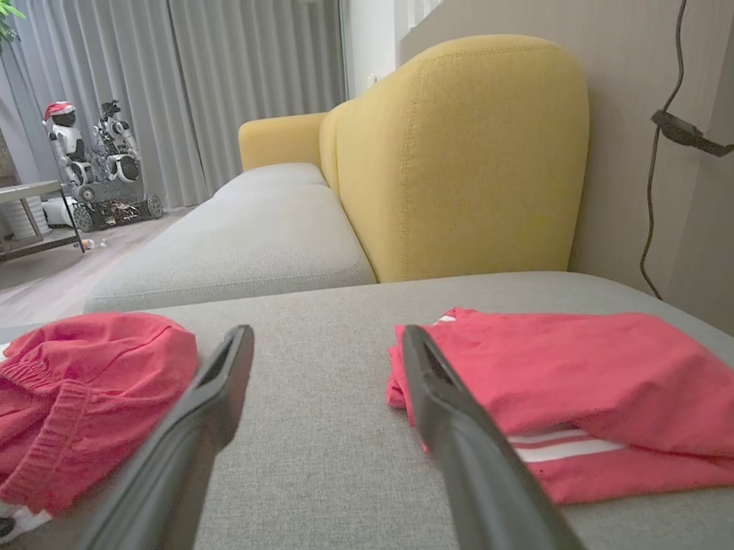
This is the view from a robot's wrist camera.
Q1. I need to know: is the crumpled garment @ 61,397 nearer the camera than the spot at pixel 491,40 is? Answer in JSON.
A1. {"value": true}

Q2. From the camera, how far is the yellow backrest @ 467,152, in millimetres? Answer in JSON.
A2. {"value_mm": 586}

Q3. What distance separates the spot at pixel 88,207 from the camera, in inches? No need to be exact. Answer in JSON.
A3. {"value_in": 111}

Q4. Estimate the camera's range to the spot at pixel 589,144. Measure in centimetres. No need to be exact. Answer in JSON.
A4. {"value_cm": 64}

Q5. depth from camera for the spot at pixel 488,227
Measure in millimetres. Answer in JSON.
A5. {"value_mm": 627}

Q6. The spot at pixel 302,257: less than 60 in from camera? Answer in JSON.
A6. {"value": true}

